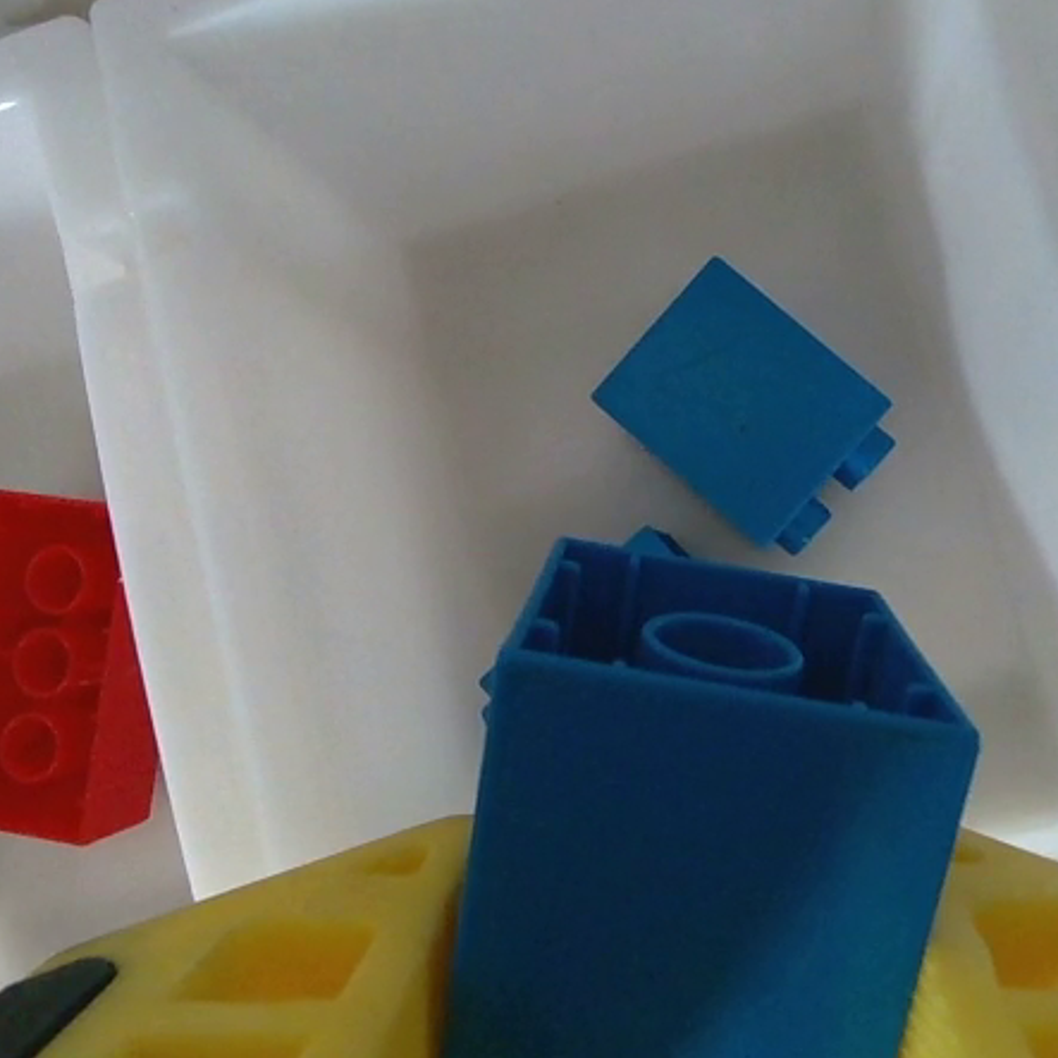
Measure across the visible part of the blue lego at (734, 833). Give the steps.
Actual size ≈ 3.2 cm
Endpoints: (478, 798), (946, 863)
Size in pixels = sqrt((946 - 478)^2 + (863 - 798)^2) = 472 px
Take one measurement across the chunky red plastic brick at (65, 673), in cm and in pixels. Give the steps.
Actual size ≈ 6.4 cm
Endpoints: (39, 838), (93, 503)
Size in pixels = sqrt((93 - 39)^2 + (838 - 503)^2) = 339 px
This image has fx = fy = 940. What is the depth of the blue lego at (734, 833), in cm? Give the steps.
Depth = focal length * actual size / size in pixels = 940 * 3.2 / 472 = 6.4 cm
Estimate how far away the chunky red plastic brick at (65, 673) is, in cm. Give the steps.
Depth = focal length * actual size / size in pixels = 940 * 6.4 / 339 = 17.7 cm
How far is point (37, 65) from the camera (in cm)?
12.5
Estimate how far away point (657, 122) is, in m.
0.173
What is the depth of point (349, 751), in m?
0.126
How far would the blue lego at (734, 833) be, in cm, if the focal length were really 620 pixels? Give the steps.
Depth = focal length * actual size / size in pixels = 620 * 3.2 / 472 = 4.2 cm
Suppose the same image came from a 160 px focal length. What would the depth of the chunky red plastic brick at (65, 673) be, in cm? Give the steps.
Depth = focal length * actual size / size in pixels = 160 * 6.4 / 339 = 3.0 cm
